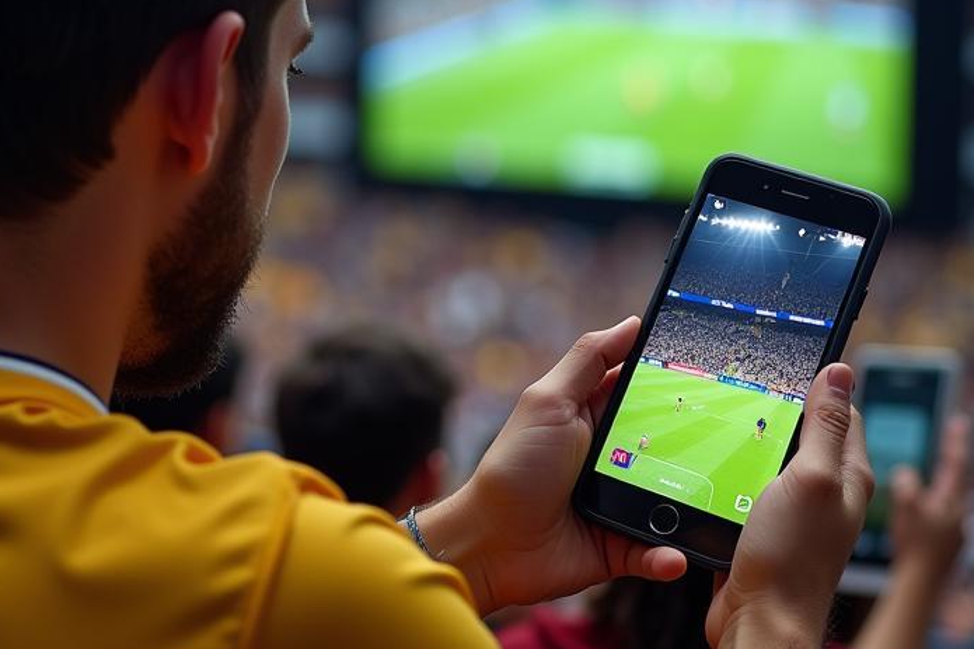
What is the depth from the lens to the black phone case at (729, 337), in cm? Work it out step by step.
Edges: (808, 174), (659, 543)
Actual size across the view ~ 35.9 cm
Size in pixels = sqrt((808 - 659)**2 + (543 - 174)**2) = 398 px
Focal length ~ 1530 px
Distance from the camera = focal length * actual size / size in pixels = 1530 * 35.9 / 398 = 138.0 cm
